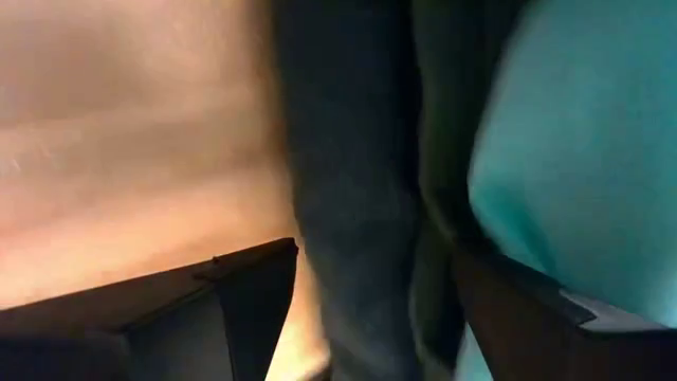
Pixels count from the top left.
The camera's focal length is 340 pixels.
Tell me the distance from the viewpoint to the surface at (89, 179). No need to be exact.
5 inches

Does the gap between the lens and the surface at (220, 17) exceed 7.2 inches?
nope

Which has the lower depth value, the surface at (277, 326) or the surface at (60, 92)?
the surface at (277, 326)

